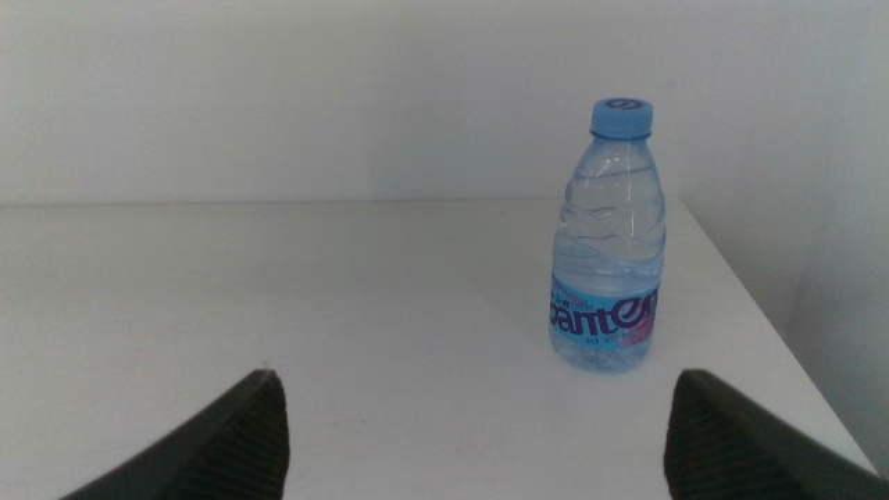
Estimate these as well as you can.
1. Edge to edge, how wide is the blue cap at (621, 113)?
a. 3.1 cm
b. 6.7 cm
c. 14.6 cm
a. 3.1 cm
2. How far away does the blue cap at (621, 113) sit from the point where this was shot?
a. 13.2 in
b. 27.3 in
a. 13.2 in
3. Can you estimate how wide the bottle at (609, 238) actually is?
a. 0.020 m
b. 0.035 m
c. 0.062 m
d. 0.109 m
c. 0.062 m
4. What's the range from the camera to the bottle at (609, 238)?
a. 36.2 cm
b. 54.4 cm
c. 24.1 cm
a. 36.2 cm
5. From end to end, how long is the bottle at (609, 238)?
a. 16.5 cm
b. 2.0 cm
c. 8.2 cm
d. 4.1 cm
a. 16.5 cm
